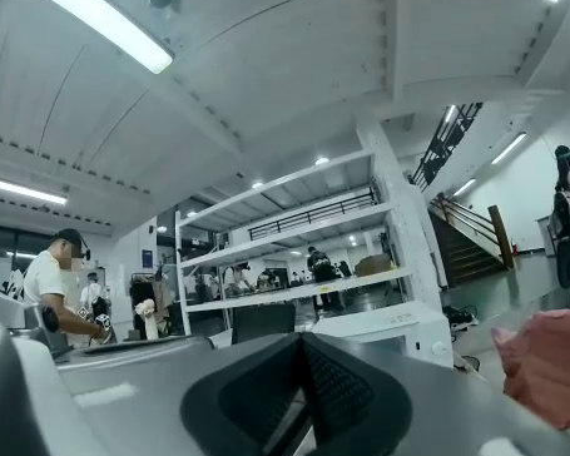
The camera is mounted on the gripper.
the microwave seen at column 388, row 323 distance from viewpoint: 48.7 centimeters
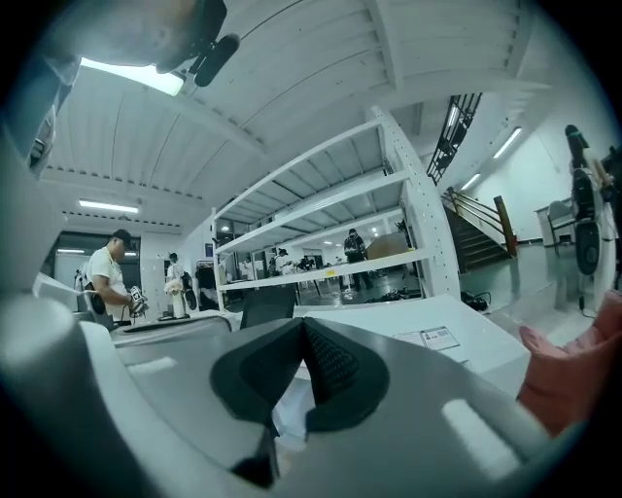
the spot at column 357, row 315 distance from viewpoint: 37.6 centimeters
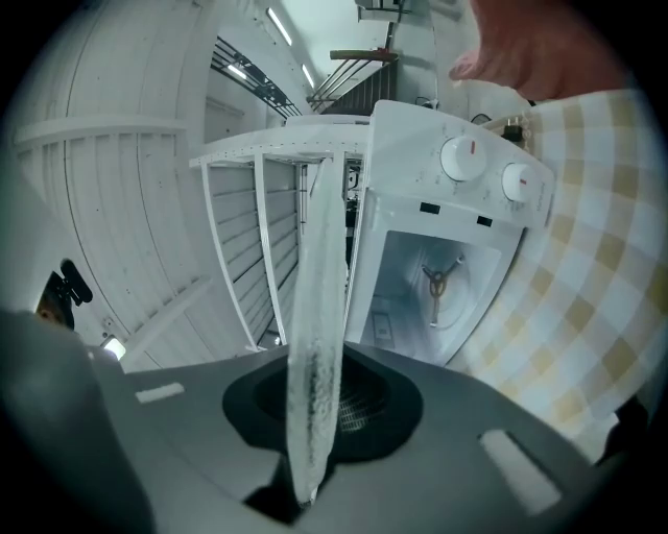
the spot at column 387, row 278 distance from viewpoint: 50.0 centimeters
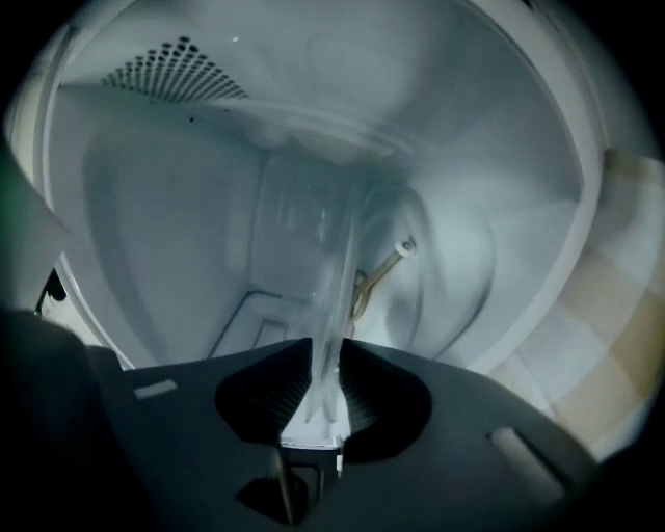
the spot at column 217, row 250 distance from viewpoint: 20.3 centimeters
